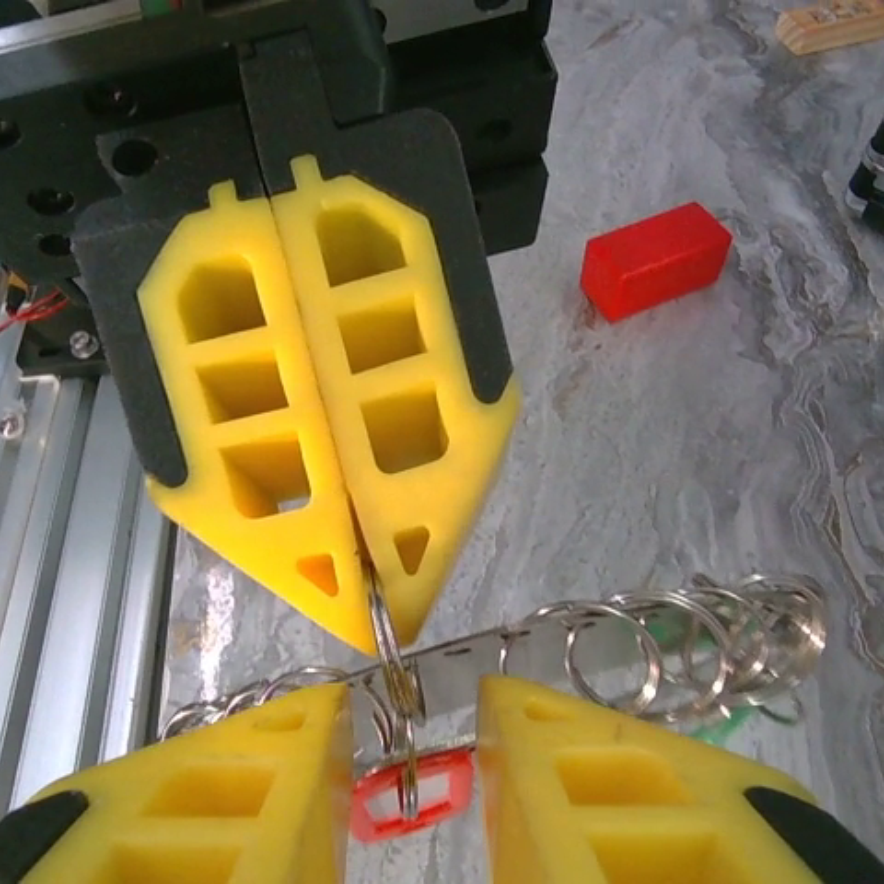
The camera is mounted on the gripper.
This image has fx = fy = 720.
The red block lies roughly 272 millimetres from the fingertips.
